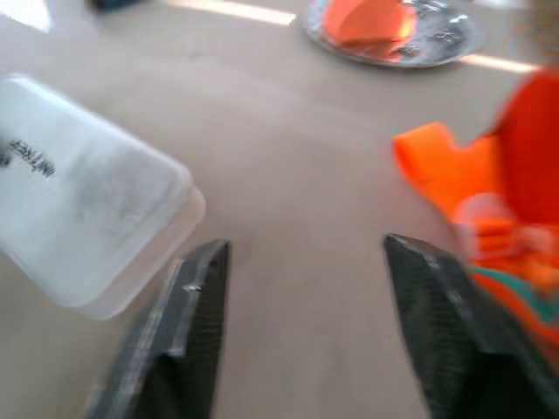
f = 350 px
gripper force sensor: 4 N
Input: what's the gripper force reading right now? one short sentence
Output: The gripper force sensor reads 4 N.
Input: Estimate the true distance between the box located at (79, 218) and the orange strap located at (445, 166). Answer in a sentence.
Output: The distance of the box located at (79, 218) from the orange strap located at (445, 166) is about 20.6 cm.
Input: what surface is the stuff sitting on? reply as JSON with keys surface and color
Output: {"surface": "smooth flat surface", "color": "greyish beige"}
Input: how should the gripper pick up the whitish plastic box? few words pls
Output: grip opposite sides, squeeze gently
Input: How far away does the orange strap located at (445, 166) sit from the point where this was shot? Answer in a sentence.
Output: The distance from the camera to the orange strap located at (445, 166) comes out to 20.4 cm.
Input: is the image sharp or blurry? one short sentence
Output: It's fairly blurry overall, especially the items on the right.
